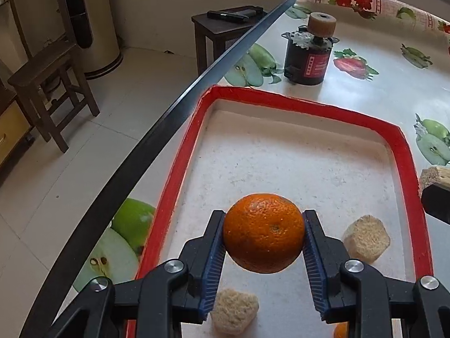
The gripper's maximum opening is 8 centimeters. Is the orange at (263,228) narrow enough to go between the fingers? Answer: yes
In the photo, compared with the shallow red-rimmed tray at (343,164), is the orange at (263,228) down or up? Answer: down
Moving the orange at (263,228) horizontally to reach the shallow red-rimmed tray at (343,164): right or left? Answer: right
